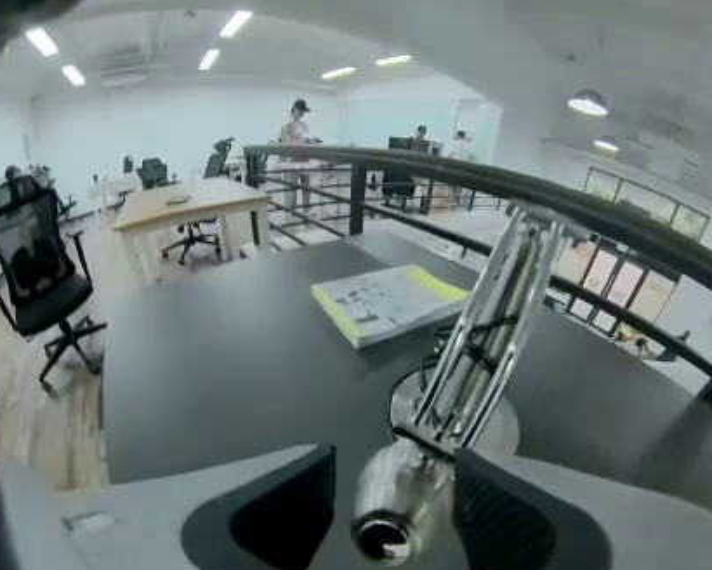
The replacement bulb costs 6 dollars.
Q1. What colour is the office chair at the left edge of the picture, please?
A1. Black

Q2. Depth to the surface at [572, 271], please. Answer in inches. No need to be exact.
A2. 242 inches

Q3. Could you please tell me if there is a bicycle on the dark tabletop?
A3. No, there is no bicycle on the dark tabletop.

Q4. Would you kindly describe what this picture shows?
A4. A gripper is holding the head of a metallic desk lamp over a dark table with a book on it, in an office with chairs, desks, a railing and a few people in the background.

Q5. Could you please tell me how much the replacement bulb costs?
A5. 6 dollars

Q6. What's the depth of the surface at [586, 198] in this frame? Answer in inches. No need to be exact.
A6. 19 inches

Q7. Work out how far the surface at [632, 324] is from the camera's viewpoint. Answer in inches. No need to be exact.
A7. 17 inches

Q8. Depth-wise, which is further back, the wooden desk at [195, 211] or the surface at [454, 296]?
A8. The wooden desk at [195, 211]

